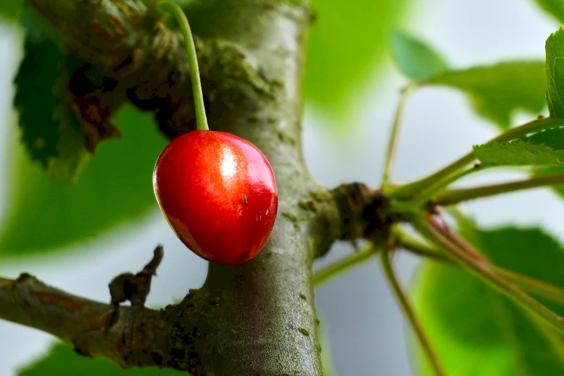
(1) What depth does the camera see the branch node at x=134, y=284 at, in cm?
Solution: 13.6 cm
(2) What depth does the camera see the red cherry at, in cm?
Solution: 11.9 cm
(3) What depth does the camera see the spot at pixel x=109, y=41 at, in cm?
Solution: 14.4 cm
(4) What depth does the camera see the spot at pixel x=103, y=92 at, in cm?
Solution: 15.9 cm
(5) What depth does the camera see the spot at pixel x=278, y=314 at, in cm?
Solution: 12.5 cm
